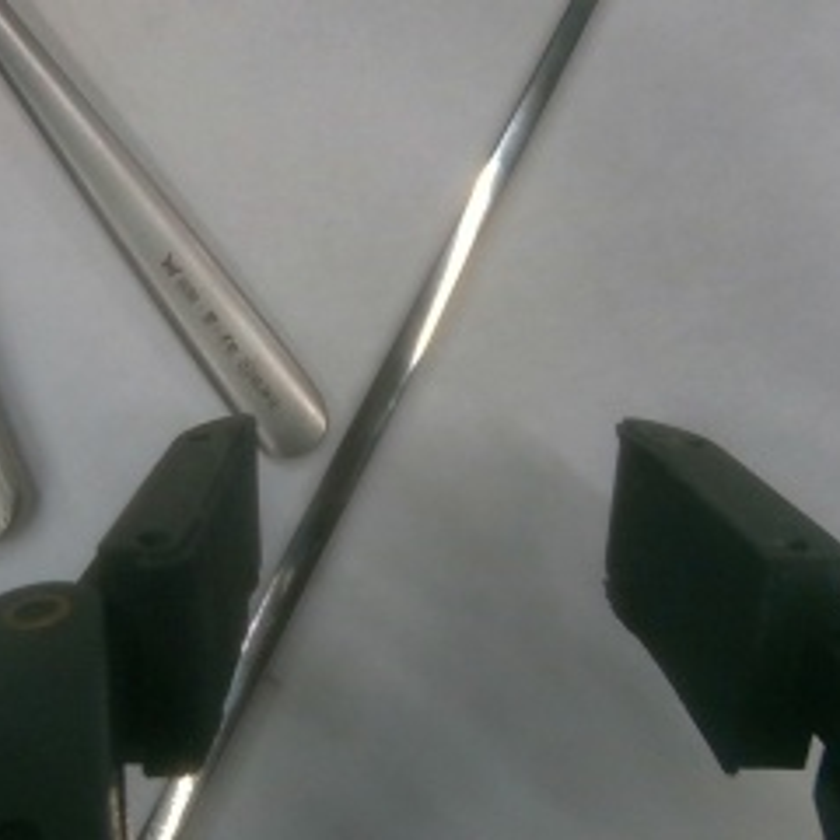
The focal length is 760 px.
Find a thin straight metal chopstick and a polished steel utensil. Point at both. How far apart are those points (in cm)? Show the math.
Thin straight metal chopstick: pixel (414, 334), depth ~ 12.5 cm
Polished steel utensil: pixel (239, 355), depth ~ 12.3 cm
Gap across the image ~ 2.9 cm
Depth gap = 12.5 - 12.3 = 0.2 cm
Distance = sqrt(gap across the image**2 + depth gap**2) = sqrt(2.9**2 + 0.2**2) = 2.9 cm
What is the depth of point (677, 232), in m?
0.125
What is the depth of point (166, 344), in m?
0.126
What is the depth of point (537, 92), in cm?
12.5
